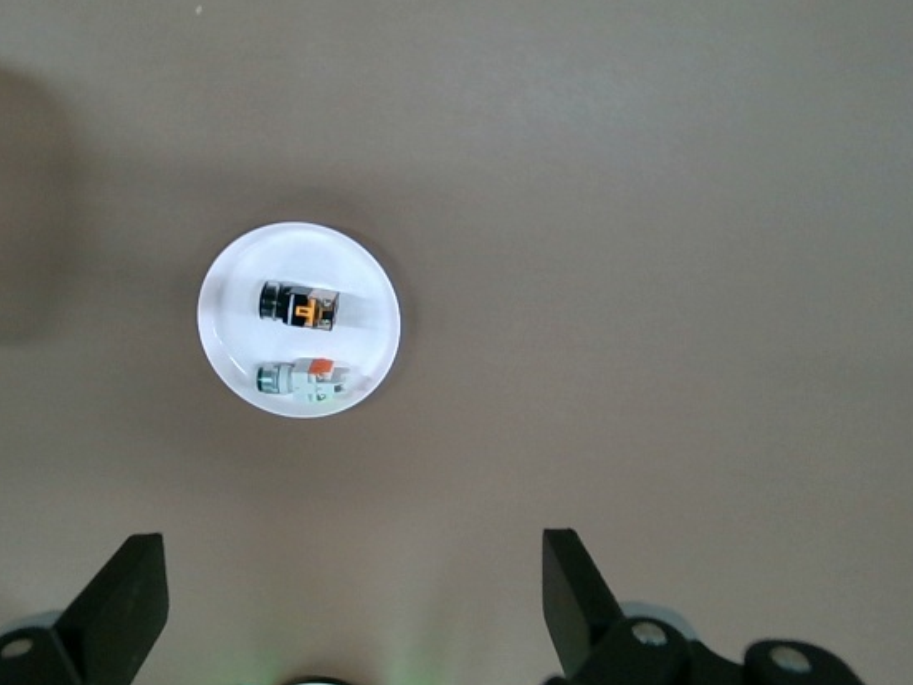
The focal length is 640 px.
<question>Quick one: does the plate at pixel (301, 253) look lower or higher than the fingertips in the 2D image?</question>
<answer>higher</answer>
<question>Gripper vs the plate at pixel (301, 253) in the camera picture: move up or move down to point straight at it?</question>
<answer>up</answer>
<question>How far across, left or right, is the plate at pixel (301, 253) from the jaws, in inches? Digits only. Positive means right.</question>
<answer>-2.7</answer>
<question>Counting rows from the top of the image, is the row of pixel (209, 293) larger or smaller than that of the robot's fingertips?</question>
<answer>smaller</answer>
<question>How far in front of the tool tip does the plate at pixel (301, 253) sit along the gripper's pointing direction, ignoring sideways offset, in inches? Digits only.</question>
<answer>16.4</answer>
